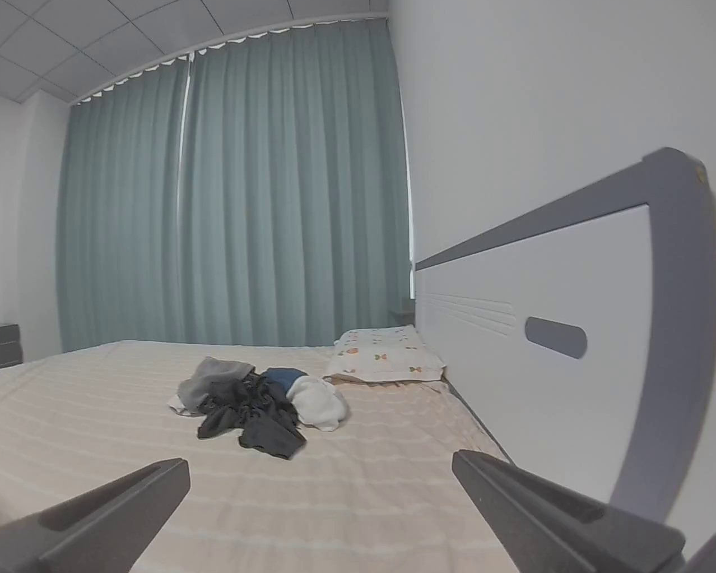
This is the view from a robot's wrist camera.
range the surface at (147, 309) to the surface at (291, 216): 139 centimeters
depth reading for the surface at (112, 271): 196 centimeters
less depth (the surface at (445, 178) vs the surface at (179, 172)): the surface at (445, 178)
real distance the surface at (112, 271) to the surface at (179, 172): 104 centimeters
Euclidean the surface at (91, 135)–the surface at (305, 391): 330 centimeters
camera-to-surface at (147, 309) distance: 195 centimeters
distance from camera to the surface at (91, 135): 197 centimeters
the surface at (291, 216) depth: 194 centimeters
